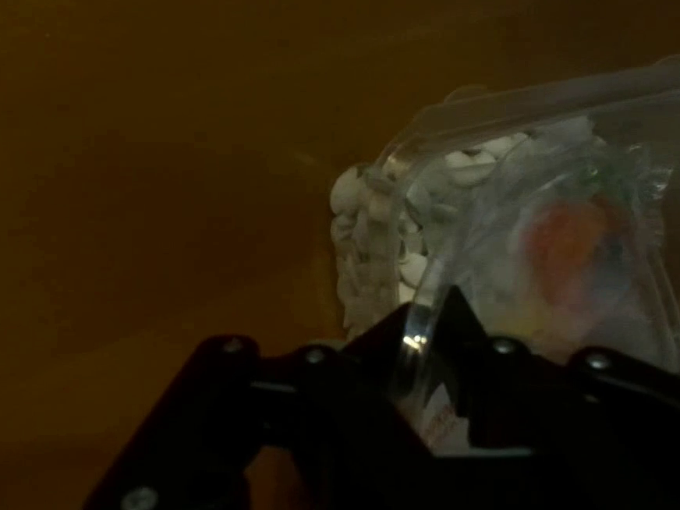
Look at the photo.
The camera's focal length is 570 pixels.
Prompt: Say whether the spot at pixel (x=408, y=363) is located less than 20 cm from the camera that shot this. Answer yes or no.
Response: yes

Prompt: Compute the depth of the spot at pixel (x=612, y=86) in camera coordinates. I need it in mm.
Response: Maybe 285 mm.

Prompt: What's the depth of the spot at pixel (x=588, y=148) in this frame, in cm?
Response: The spot at pixel (x=588, y=148) sits about 24.5 cm away.

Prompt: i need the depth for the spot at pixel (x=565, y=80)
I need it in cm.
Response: Estimated at 28.5 cm.

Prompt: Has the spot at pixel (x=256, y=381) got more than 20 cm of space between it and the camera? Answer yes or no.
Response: no

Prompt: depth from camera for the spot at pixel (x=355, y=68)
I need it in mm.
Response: It's 227 mm away.

